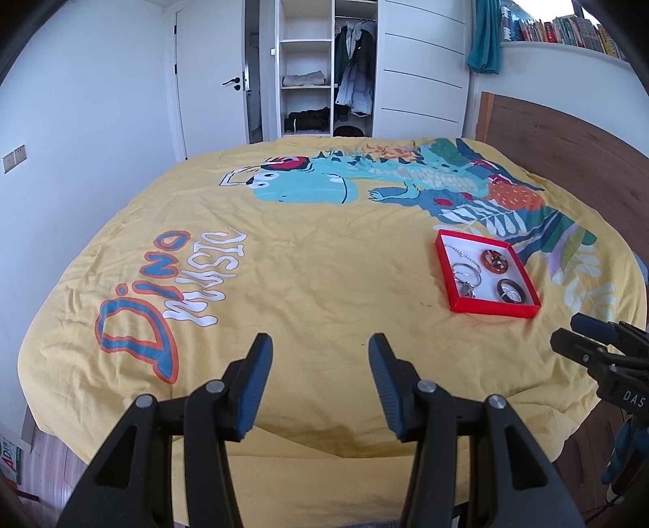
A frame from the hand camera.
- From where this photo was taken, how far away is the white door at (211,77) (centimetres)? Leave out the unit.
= 142.9
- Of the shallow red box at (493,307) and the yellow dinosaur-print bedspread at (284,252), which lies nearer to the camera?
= shallow red box
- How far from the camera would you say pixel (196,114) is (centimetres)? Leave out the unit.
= 170.6
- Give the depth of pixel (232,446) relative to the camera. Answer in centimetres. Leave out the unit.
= 21.0
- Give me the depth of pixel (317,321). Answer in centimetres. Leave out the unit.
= 36.4
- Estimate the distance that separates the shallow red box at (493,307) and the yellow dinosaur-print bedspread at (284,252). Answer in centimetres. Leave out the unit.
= 41.3
